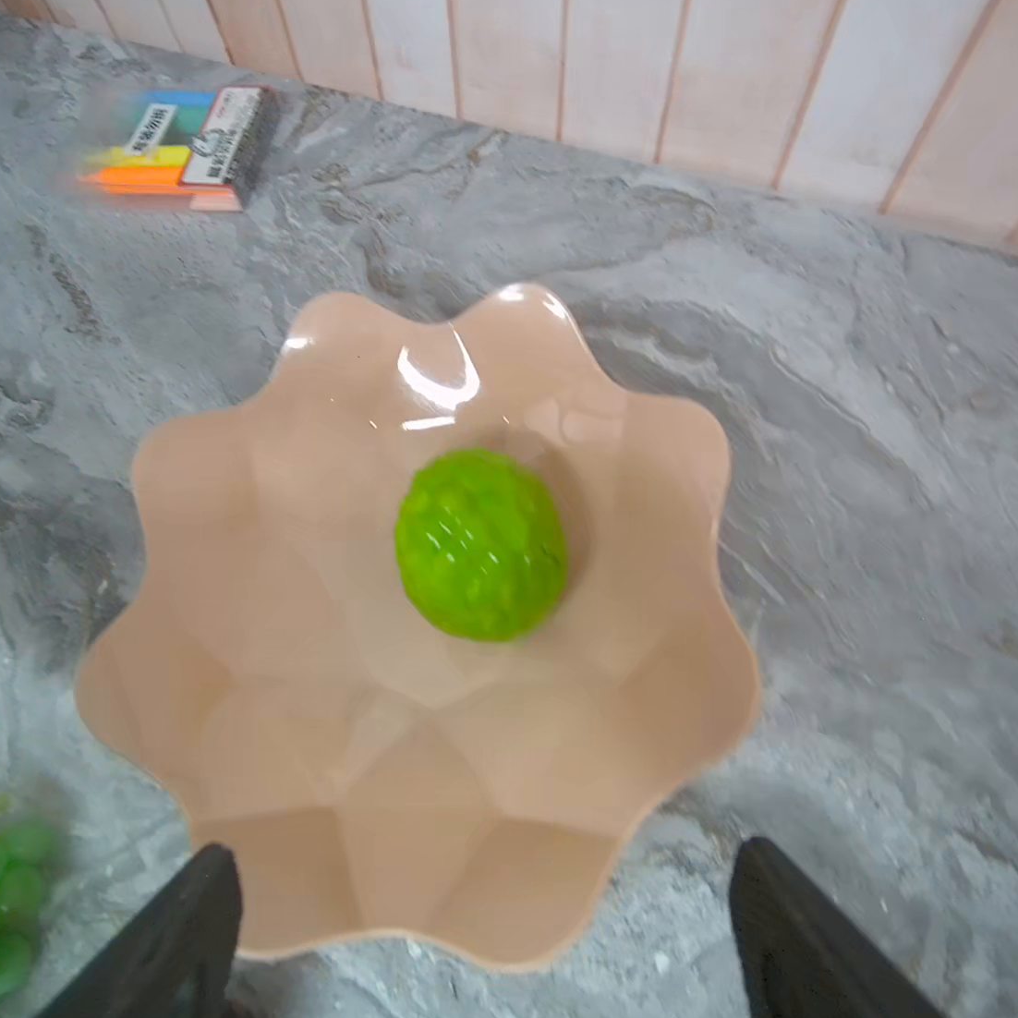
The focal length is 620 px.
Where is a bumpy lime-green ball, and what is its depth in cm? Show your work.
Position in the image: (478, 527)
Edges: (399, 566), (560, 526)
Apparent span = sqrt((560 - 399)^2 + (566 - 526)^2) = 166 px
Real span: about 6.5 cm
Depth = focal length * real span / apparent span = 620 * 6.5 / 166 = 24.3 cm
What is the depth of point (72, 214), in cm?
43.2
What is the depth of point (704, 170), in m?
0.39
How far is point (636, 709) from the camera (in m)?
0.24
